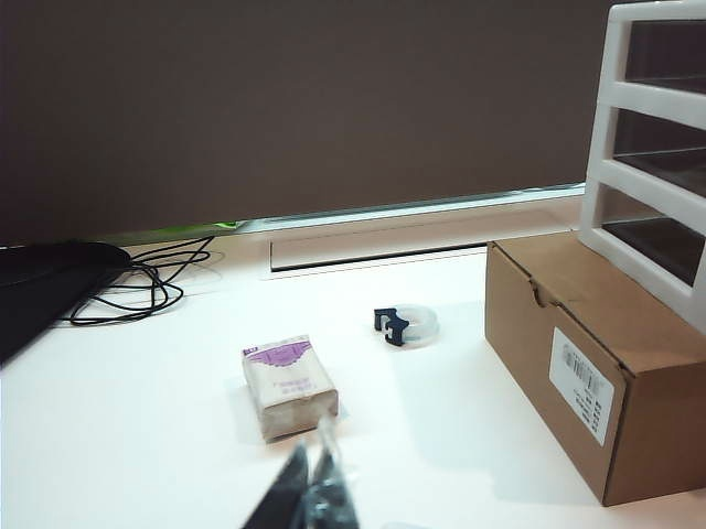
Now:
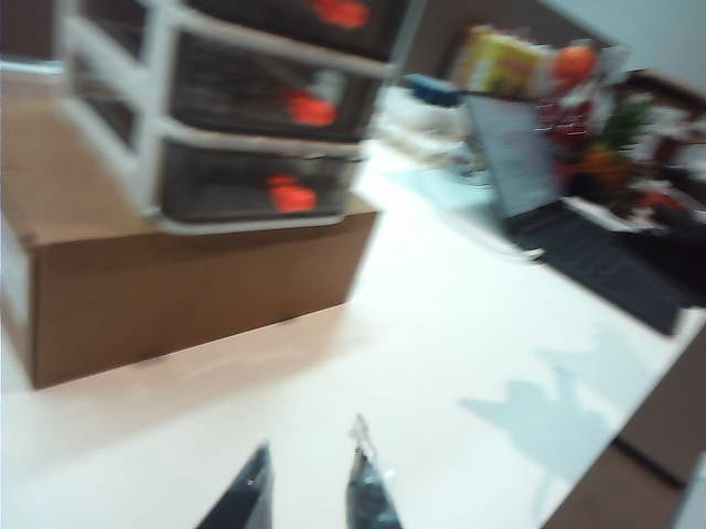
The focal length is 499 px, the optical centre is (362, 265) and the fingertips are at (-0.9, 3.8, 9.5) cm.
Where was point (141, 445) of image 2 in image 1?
out of view
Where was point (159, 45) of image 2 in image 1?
out of view
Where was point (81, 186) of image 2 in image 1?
[637, 311]
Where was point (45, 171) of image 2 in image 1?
[602, 299]
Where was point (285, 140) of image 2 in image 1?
out of view
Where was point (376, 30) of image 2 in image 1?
out of view
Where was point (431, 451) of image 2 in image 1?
out of view
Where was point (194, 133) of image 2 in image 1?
out of view
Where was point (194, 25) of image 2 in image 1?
out of view
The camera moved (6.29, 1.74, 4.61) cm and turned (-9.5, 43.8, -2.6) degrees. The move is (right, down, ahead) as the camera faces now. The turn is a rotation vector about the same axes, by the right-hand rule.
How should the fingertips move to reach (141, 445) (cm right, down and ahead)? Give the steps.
Match in image 1: out of view, so can't triangulate
Estimated depth: about 25.6 cm
Right of the camera = (x - centre x) * depth / focal length = (141 - 362) * 25.6 / 499 = -11.3 cm
Down from the camera = (y - centre y) * depth / focal length = (445 - 265) * 25.6 / 499 = 9.2 cm
From the fingertips = (right, down, depth) - fingertips = (-11.3, 9.2, 25.6) - (-0.9, 3.8, 9.5) = (-10.4, 5.4, 16.1) cm
Between the fingers? no
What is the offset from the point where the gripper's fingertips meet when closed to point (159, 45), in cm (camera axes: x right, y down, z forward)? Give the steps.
Match in image 1: out of view, so can't triangulate
Estimated depth: about 22.9 cm
Right of the camera: about -9.2 cm
Down from the camera: about -10.0 cm
From the fingertips = (right, down, depth) - fingertips = (-9.2, -10.0, 22.9) - (-0.9, 3.8, 9.5) = (-8.3, -13.8, 13.4) cm
Between the fingers? no
